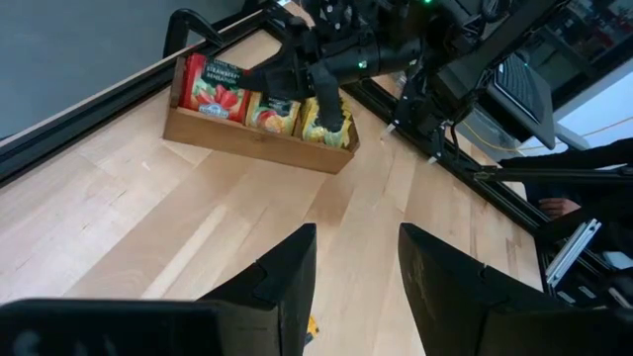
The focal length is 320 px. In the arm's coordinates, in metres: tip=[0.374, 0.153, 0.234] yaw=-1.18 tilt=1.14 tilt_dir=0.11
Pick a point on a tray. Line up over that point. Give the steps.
Tray: at (259, 133)
Spot straight below the gripper: below the image
Offset right in the image ≈ 0.009 m
Offset up in the image ≈ 0.242 m
Image right, in the arm's axes = (cos(yaw), sin(yaw)) = (cos(-1.18), sin(-1.18)) = (0.381, -0.925)
Image up, in the arm's axes = (-sin(yaw), cos(yaw)) = (0.925, 0.381)
Move = offset right × image right + offset up × image up = 0.009 × (0.381, -0.925) + 0.242 × (0.925, 0.381) = (0.227, 0.084) m
New position = tip + move = (0.374, 0.153) + (0.227, 0.084) = (0.601, 0.237) m
Length of the move = √(0.227² + 0.084²) = 0.242 m
Already lined up (within 0.02 m)? 0.242 ≥ 0.02, so no
